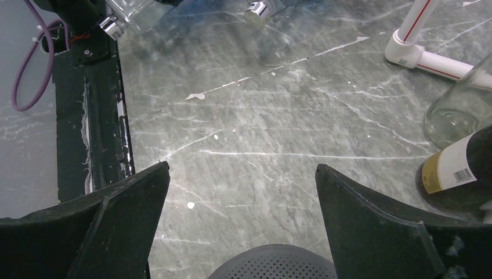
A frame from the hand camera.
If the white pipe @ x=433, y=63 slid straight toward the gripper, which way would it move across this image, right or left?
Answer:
Left.
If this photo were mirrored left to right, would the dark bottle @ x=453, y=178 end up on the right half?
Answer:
No.
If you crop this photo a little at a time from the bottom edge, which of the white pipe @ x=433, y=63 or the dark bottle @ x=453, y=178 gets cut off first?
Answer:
The dark bottle.
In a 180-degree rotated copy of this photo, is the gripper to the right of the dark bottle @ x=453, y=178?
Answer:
Yes.
